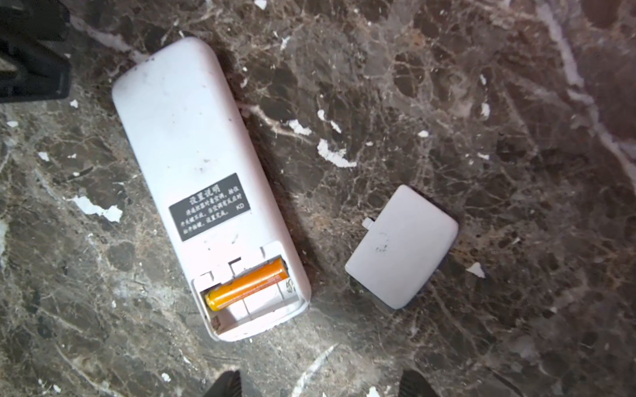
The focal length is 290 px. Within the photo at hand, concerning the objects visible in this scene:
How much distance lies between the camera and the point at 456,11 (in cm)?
14.1

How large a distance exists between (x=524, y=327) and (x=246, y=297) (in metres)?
0.135

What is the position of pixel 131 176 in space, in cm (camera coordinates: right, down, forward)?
(-10.3, -1.1, 16.2)

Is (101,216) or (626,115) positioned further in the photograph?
(101,216)

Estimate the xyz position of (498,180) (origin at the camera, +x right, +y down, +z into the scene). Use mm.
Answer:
(84, -7, 138)

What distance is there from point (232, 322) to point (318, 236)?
0.197 ft

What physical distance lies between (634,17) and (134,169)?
0.245 metres

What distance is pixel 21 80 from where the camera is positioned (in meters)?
0.110

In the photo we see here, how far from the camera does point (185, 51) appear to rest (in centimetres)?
14.0

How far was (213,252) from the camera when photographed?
0.136m

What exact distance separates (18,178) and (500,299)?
26.9cm

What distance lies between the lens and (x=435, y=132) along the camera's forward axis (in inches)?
5.57

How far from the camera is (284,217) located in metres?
0.151

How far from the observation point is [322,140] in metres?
0.149

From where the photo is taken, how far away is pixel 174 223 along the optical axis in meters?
0.139

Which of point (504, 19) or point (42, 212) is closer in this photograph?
point (504, 19)

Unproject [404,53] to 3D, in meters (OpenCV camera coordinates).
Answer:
(0.041, -0.064, 0.144)

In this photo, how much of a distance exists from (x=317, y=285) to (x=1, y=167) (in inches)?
7.67

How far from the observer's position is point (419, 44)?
0.468ft

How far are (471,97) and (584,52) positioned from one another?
0.050 metres
